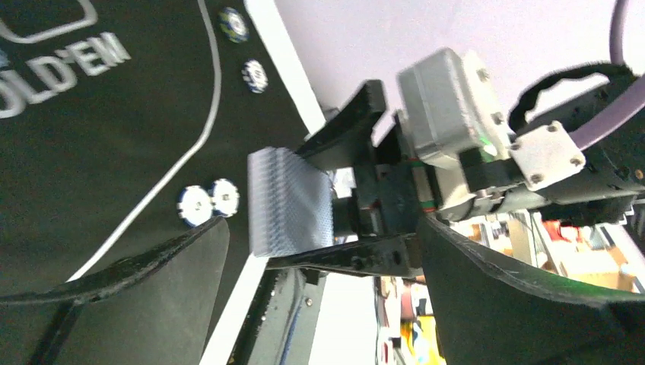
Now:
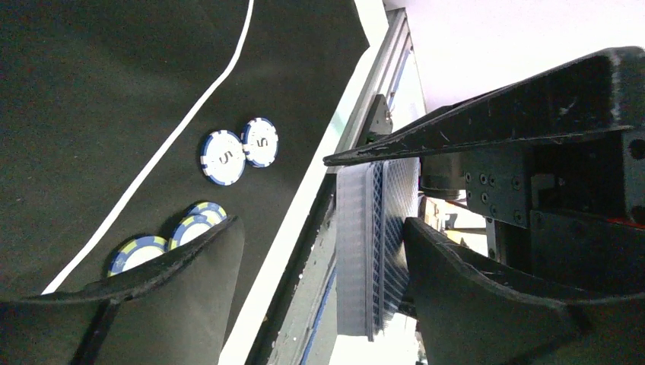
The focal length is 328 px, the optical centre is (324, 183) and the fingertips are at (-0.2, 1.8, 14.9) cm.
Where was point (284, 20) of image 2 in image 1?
[240, 112]
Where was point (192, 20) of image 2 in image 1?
[172, 107]
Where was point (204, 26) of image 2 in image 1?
[181, 112]
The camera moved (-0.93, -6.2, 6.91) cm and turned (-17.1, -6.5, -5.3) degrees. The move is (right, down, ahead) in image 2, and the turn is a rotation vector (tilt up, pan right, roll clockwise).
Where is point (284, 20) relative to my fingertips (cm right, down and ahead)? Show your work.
Match in image 1: (240, 112)
Lens distortion: small
Corrected for the turn = (240, 112) rotated by (17.1, 6.5, 5.3) degrees = (284, -5)
Parallax in y = -5 - 20 = -25 px
Pixels from centre = -5 - 183 = -188 px
Depth = (focal length · move down - pixels from centre · move ahead) / parallax = (328 · (-6.2) - (-188) · 6.91) / (-25) = (-2033.6 - (-1299.08)) / (-25) = -734.52 / (-25) = 29.4 cm
Right of the camera ≈ -3.7 cm
Down from the camera ≈ -14.7 cm
Offset = (right, down, depth) - fingertips = (-3.7, -14.7, 29.4) - (-0.2, 1.8, 14.9) = (-3.5, -16.5, 14.5) cm
Between the fingers? no
